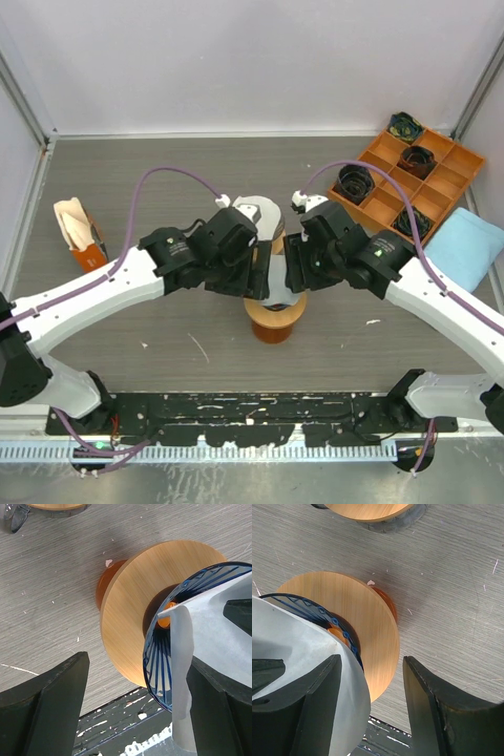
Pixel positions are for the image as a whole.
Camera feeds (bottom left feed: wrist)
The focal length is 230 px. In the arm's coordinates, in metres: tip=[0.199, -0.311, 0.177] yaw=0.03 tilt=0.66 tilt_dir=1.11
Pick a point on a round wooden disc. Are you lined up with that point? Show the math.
Round wooden disc: pixel (141, 598)
Going straight down, the gripper lands at: (125, 648)
Offset right in the picture ≈ 0.012 m
Offset up in the picture ≈ 0.036 m
Picture right, in the arm's axes = (cos(yaw), sin(yaw)) = (cos(0.03), sin(0.03)) = (1.000, 0.030)
Picture up, in the arm's axes = (-sin(yaw), cos(yaw)) = (-0.030, 1.000)
Move = offset right × picture right + offset up × picture up = 0.012 × (1.000, 0.030) + 0.036 × (-0.030, 1.000) = (0.011, 0.036) m
Target = tip + move = (0.199, -0.311) + (0.011, 0.036) = (0.210, -0.275) m
Length of the move = √(0.011² + 0.036²) = 0.038 m
Lined up (within 0.02 m)? 0.038 ≥ 0.02, so no
